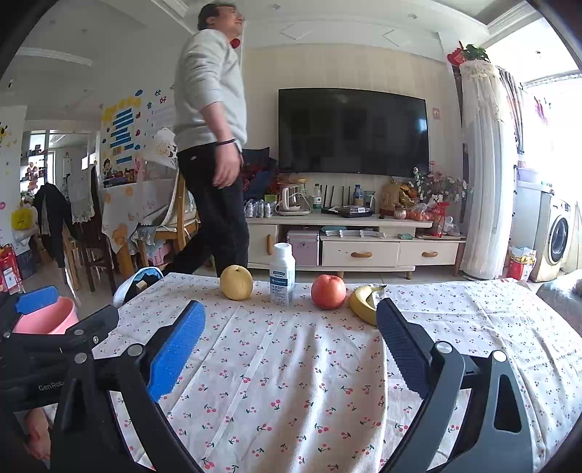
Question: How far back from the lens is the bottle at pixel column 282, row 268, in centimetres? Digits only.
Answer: 46.5

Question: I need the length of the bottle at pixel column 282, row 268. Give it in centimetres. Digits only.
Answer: 14.0

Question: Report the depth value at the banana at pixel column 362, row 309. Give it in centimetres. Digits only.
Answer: 42.1

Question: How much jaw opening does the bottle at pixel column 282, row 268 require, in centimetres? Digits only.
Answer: 5.4

